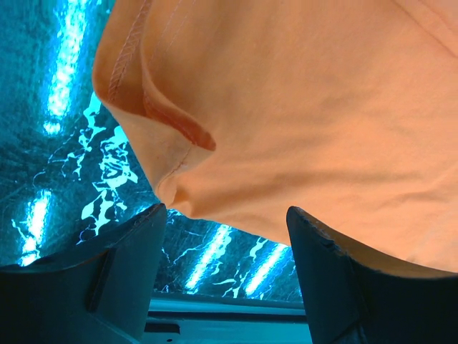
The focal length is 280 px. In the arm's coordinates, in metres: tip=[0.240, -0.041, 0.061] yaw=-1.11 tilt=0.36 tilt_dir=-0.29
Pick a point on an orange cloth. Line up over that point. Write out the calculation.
Orange cloth: pixel (256, 107)
Where the gripper would land: (209, 162)
Offset right in the image ≈ 0.032 m
Offset up in the image ≈ 0.035 m
Image right, in the arm's axes = (cos(yaw), sin(yaw)) = (cos(-1.11), sin(-1.11)) = (0.445, -0.896)
Image up, in the arm's axes = (-sin(yaw), cos(yaw)) = (0.896, 0.445)
Move = offset right * image right + offset up * image up = 0.032 * (0.445, -0.896) + 0.035 * (0.896, 0.445) = (0.046, -0.013) m
Target = tip + move = (0.240, -0.041) + (0.046, -0.013) = (0.286, -0.054) m
Length of the move = sqrt(0.046^2 + (-0.013)^2) = 0.048 m
Lined up already (within 0.02 m)? 0.048 >= 0.02, so no
